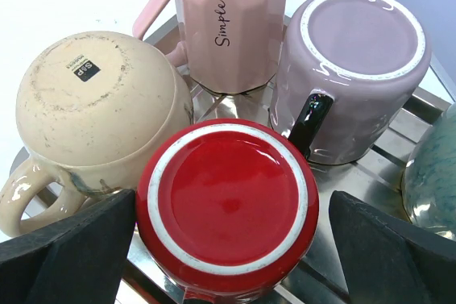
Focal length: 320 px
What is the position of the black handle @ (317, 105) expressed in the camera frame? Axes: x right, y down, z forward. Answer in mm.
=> (42, -29, 171)
